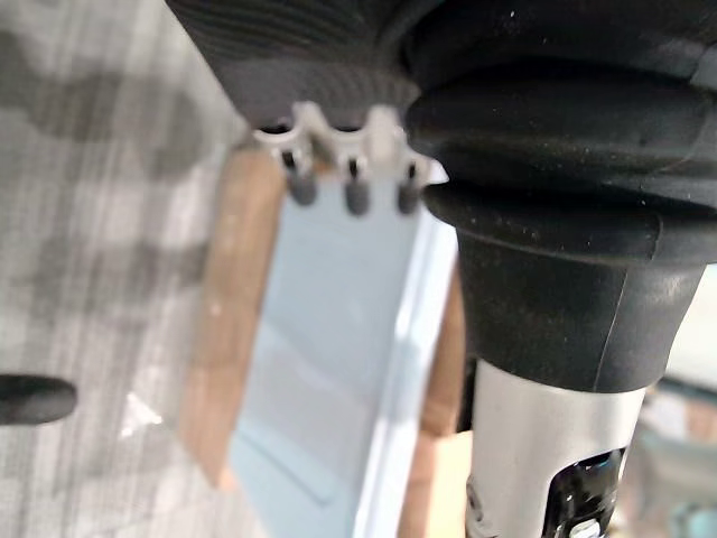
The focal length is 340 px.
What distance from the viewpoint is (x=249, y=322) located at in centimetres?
48.1

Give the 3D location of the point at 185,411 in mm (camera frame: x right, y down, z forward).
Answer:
(-312, 224, 572)

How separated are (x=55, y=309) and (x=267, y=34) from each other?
0.572 m

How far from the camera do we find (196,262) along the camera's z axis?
1.855 feet

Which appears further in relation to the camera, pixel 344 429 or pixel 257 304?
pixel 257 304

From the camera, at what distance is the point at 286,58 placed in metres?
0.071

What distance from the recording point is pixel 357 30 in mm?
59

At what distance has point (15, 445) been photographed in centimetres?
44.8

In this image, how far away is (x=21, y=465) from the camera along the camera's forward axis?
0.456m

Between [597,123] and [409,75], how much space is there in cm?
4.3

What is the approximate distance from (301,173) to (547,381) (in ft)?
0.414

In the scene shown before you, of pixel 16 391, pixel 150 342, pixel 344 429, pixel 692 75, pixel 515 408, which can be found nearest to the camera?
pixel 692 75

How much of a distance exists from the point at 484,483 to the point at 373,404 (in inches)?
8.81

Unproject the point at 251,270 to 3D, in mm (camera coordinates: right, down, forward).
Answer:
(-172, -13, 489)

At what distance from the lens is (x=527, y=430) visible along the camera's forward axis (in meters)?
0.064

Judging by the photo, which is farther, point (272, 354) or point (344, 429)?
point (272, 354)

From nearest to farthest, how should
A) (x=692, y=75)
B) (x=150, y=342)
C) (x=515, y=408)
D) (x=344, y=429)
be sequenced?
(x=692, y=75) < (x=515, y=408) < (x=344, y=429) < (x=150, y=342)

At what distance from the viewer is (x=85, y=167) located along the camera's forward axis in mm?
447

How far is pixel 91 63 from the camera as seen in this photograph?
430 mm

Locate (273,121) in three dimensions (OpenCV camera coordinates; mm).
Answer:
(-30, -49, 106)

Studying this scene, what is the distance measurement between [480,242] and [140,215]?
0.572 meters

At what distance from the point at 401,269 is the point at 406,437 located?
13.9 cm
